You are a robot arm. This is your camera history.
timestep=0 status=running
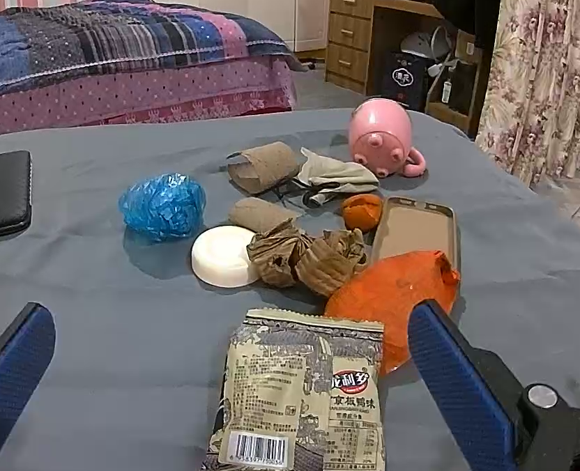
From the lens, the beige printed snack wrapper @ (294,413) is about 216 millimetres away.
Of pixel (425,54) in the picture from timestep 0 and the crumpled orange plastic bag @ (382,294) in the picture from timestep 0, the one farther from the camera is pixel (425,54) in the picture from timestep 0.
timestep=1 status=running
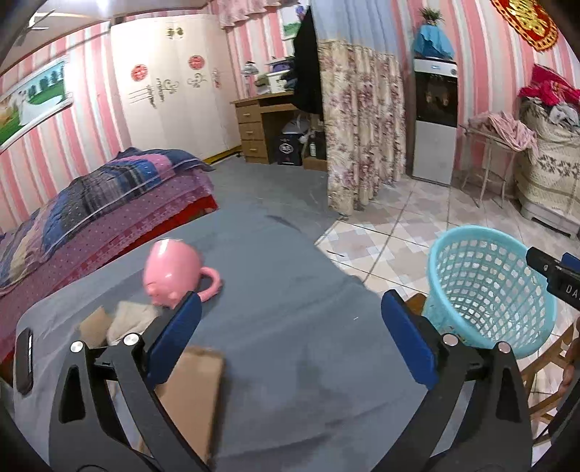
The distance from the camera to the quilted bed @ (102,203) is 791 millimetres.
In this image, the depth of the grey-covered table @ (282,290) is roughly 269 millimetres.
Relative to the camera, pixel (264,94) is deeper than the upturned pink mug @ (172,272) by 1615 millimetres.
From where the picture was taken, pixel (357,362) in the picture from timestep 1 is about 182 millimetres away.
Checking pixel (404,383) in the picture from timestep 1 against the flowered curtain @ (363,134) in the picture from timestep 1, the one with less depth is pixel (404,383) in the picture from timestep 1.
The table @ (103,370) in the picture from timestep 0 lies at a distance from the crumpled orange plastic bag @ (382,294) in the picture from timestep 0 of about 188 millimetres.
